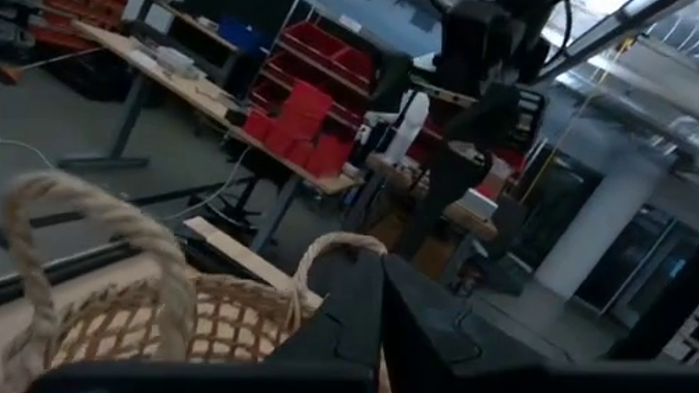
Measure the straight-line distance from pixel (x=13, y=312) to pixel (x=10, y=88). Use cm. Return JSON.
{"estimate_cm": 408.4}

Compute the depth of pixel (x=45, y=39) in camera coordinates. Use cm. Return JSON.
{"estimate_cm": 446.0}

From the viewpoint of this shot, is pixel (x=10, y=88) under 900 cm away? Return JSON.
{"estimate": true}

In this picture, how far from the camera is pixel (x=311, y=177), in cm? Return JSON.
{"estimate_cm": 243.1}

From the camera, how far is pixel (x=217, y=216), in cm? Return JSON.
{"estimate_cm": 326.1}

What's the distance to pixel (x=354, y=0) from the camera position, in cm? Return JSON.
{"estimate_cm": 516.2}

